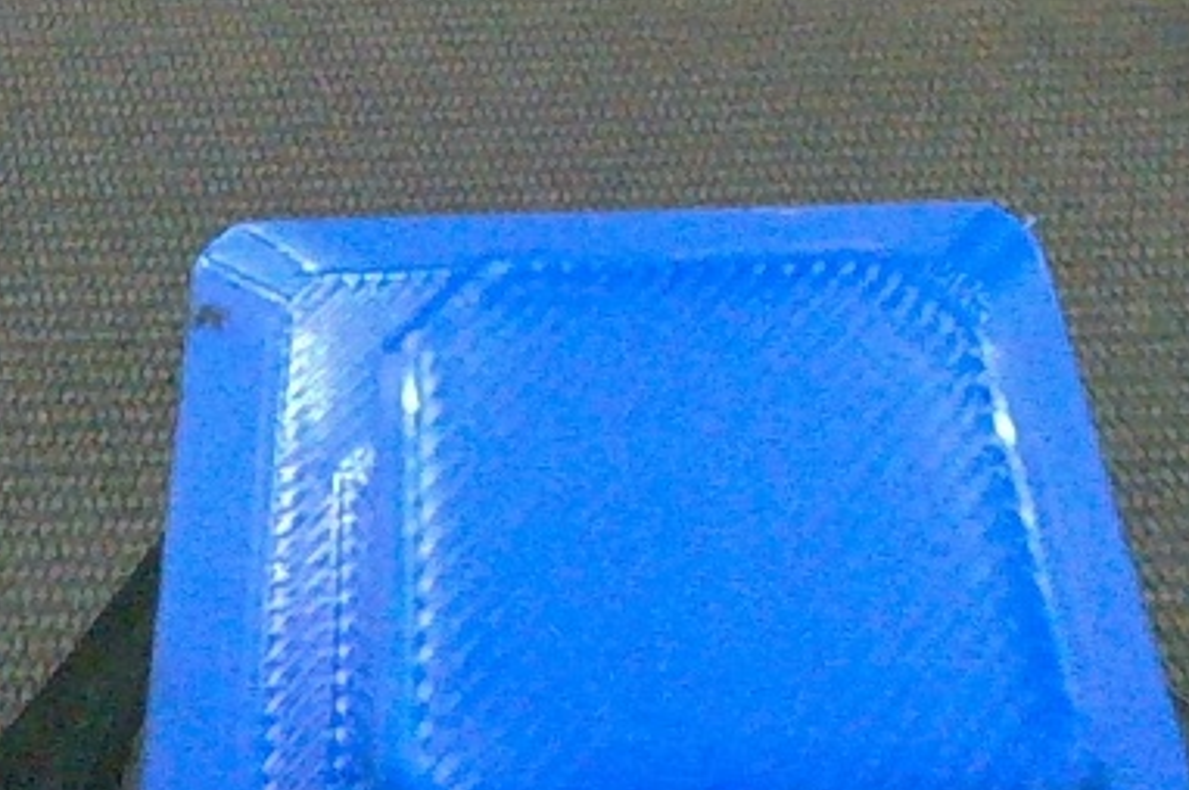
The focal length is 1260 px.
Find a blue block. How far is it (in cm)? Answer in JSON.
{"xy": [655, 573], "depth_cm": 6.2}
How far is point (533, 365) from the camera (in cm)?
6.6
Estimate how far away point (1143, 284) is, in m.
0.14
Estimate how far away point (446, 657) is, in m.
0.06
